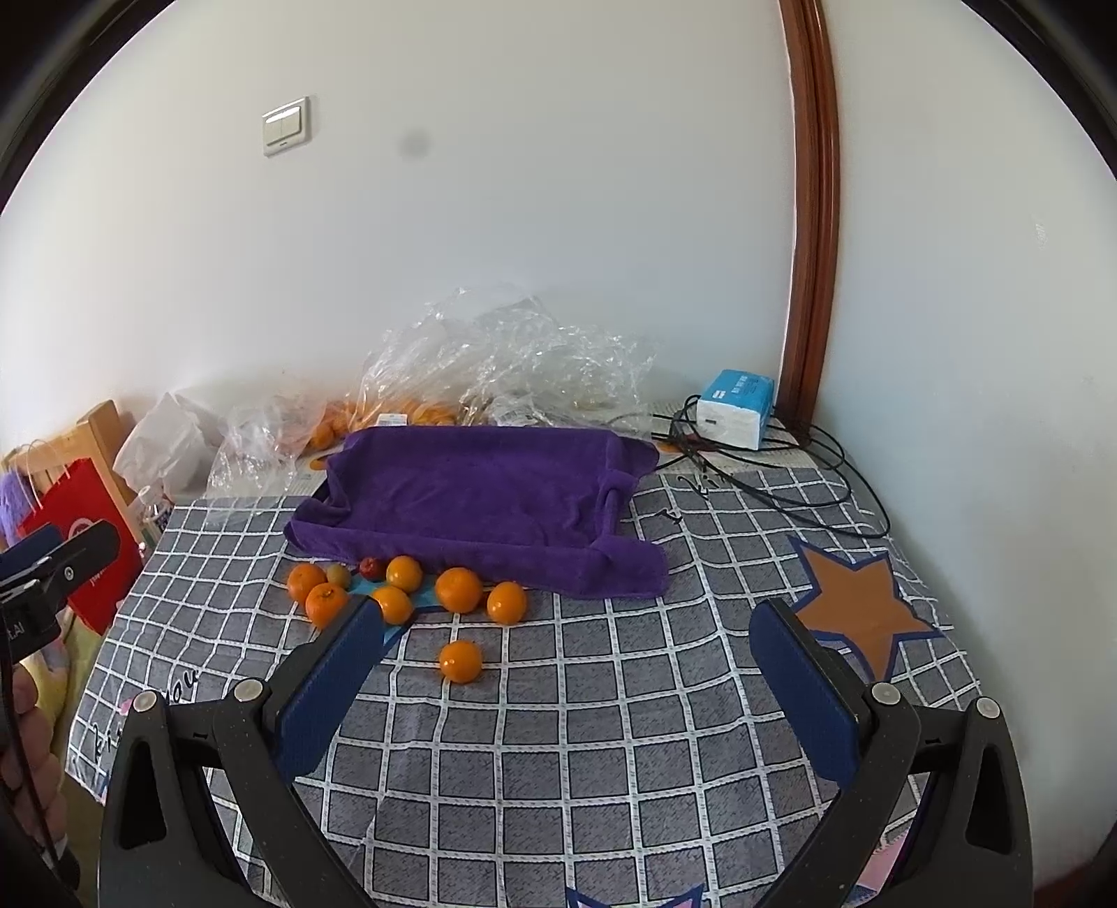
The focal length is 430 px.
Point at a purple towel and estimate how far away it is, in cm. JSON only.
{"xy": [525, 506], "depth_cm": 45.1}
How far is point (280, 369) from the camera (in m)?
0.61
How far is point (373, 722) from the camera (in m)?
0.25
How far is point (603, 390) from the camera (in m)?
0.59
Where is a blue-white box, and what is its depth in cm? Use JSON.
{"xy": [734, 408], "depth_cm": 51.8}
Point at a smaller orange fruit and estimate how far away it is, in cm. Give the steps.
Location: (459, 591)
Opposite edges: (442, 573), (476, 606)
Apparent size = sqrt((476 - 442)^2 + (606 - 573)^2) = 47 px
True size: about 3.9 cm
Distance = focal length * true size / apparent size = 430 * 3.9 / 47 = 35.7 cm
